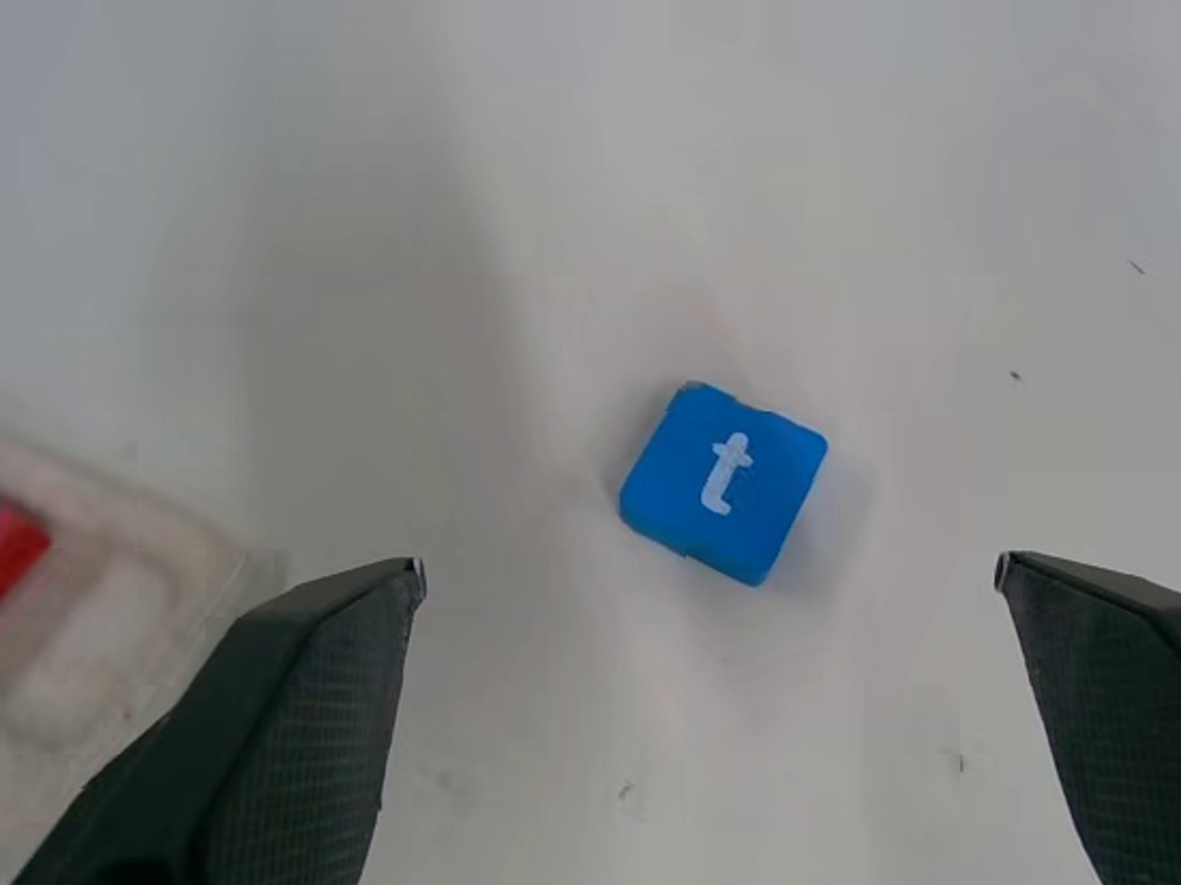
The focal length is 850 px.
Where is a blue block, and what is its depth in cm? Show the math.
Location: (721, 481)
Endpoints: (648, 444), (796, 516)
Span in pixels = √((796 − 648)² + (516 − 444)²) = 165 px
Physical span ≈ 3.5 cm
Distance = focal length × physical span ÷ span in pixels = 850 × 3.5 ÷ 165 = 18.0 cm
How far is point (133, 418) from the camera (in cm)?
18.0
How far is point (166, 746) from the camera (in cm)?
6.2
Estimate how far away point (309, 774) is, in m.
0.071
